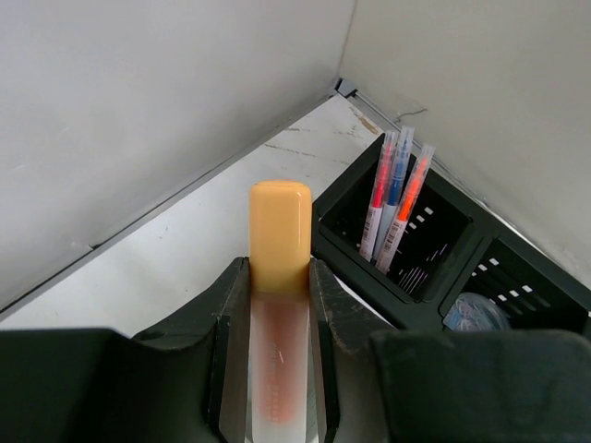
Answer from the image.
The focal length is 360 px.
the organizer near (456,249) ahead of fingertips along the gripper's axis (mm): 50
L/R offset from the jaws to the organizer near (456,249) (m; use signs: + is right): 0.11
